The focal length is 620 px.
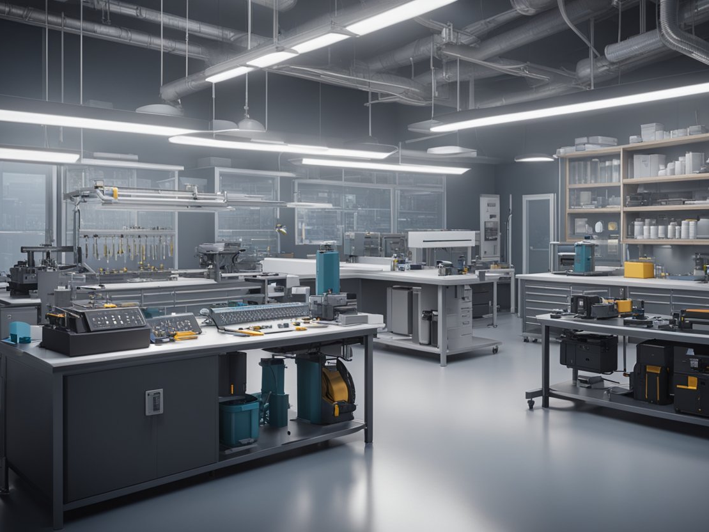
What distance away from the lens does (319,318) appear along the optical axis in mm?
4183

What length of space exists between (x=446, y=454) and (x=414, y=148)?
8.22 metres

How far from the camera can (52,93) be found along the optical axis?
7474 millimetres

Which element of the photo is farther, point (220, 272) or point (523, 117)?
point (220, 272)

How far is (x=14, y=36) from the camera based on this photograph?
7.24 metres

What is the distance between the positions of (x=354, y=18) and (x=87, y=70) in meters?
6.14

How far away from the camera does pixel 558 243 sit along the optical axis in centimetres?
800

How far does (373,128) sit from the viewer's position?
1073 cm

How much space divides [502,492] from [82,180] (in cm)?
638

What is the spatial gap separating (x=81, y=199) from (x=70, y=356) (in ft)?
11.6

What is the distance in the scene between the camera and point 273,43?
335 cm

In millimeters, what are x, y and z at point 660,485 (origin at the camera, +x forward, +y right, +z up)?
(3253, 1621, -1159)

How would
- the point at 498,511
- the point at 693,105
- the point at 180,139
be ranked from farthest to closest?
the point at 693,105
the point at 180,139
the point at 498,511

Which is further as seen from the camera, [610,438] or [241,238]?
[241,238]

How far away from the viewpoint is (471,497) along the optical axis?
3.12 meters

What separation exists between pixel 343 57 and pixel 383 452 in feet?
19.0

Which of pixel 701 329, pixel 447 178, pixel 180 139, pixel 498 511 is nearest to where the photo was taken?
pixel 498 511

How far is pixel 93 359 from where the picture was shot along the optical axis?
2.87 meters

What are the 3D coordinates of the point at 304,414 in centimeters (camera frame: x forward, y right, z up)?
(409, -33, -98)

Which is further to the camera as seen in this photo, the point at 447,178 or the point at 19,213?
the point at 447,178

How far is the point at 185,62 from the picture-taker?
855 cm

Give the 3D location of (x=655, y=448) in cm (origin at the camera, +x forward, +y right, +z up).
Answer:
(384, 188, -114)

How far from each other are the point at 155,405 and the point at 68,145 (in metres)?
5.76
